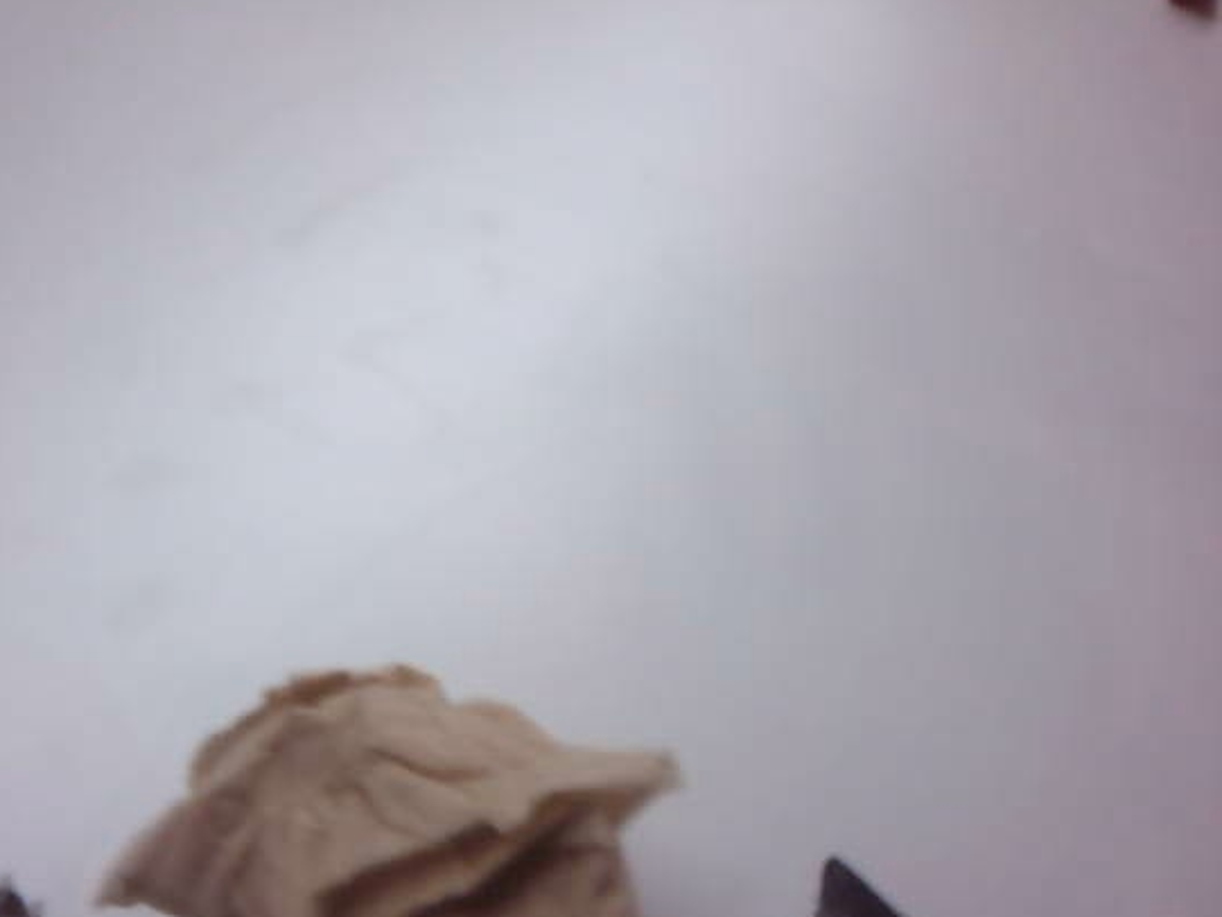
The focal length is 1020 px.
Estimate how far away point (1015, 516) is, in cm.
22.2
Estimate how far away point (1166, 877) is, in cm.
18.2
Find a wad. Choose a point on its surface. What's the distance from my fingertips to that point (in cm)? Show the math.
Where the fingertips would meet: at (418, 912), depth ~ 9.5 cm
Wad: at (409, 827), depth ~ 12.2 cm
Forward = object depth - fingertip depth = 12.2 - 9.5 = 2.7 cm
Right of the fingertips ~ -0.4 cm
Down from the fingertips ~ 0.1 cm
Distance = sqrt(forward**2 + right**2 + down**2) = sqrt(2.7**2 + (-0.4)**2 + 0.1**2) = 2.7 cm
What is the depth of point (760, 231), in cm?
25.6
